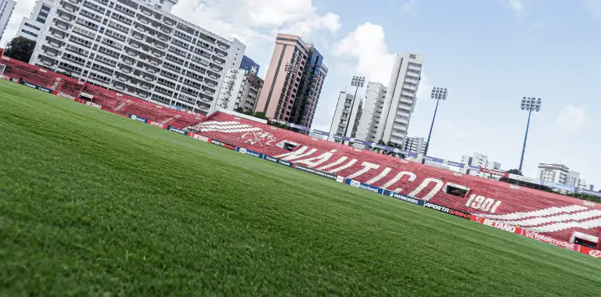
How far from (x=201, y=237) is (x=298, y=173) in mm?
17473

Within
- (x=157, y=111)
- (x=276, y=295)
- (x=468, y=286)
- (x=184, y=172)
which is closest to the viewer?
(x=276, y=295)

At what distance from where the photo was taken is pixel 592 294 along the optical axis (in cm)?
477

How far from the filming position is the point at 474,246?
7.25 m

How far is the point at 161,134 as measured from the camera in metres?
18.6

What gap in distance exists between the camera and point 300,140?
35.2m

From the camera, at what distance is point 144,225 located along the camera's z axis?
2.27 metres

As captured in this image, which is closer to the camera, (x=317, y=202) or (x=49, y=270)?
(x=49, y=270)

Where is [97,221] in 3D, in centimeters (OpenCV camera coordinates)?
(-138, 50, 205)

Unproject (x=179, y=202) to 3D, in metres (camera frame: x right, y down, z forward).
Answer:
(-1.33, 0.59, 3.32)

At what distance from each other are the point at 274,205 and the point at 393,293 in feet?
9.03

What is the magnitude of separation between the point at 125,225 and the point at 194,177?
3.45 meters

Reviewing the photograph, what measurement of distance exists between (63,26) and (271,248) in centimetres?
7893

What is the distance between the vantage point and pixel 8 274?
48.7 inches

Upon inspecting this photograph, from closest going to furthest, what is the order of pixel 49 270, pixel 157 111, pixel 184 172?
1. pixel 49 270
2. pixel 184 172
3. pixel 157 111

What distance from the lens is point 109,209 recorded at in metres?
2.37

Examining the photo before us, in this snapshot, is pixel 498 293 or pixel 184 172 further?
pixel 184 172

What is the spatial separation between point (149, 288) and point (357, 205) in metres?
7.92

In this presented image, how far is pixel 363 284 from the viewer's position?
7.97ft

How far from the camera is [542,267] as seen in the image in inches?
258

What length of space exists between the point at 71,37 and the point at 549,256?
78855 mm

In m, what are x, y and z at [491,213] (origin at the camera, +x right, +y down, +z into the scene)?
(14.46, 4.94, 22.78)

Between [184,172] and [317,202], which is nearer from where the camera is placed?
[184,172]
